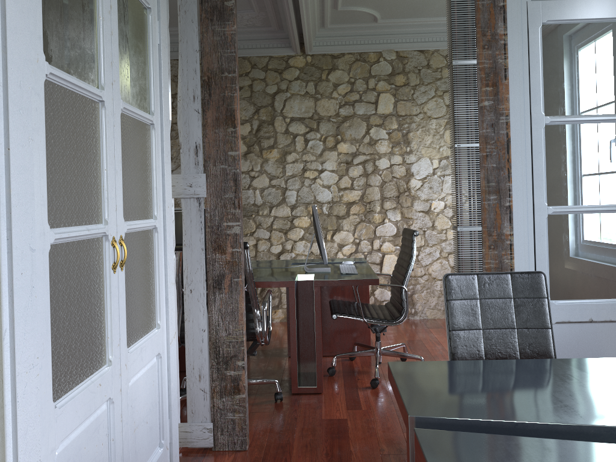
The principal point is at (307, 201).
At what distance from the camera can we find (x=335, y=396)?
3387 millimetres

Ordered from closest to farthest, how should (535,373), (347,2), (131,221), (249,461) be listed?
(535,373), (131,221), (249,461), (347,2)

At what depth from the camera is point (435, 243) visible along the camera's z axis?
5.50 m

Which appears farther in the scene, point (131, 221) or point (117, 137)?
point (131, 221)

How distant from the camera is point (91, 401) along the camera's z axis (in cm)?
156

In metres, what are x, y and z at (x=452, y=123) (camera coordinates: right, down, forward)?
(0.70, -0.38, 2.58)

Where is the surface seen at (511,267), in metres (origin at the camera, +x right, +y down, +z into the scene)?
(0.97, 0.32, 2.54)

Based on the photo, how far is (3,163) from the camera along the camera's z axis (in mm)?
1168

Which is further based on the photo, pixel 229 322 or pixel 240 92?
pixel 240 92

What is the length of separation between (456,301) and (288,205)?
3.45 metres

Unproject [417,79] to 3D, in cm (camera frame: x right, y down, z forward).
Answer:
(113, -126, 551)

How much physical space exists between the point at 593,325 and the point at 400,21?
11.7ft

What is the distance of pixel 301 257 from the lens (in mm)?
5535

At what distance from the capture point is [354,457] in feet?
8.43

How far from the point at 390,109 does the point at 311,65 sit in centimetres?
94

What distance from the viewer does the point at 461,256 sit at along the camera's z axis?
255 cm

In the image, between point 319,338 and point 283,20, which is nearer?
point 319,338

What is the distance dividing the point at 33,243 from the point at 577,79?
7.97 feet

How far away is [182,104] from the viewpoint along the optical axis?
269 centimetres

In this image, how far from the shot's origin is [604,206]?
2.54 metres

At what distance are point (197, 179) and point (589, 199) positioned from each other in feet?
6.27

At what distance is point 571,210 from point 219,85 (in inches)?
71.4

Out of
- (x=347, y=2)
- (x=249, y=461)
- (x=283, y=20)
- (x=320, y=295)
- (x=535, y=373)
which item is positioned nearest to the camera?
(x=535, y=373)
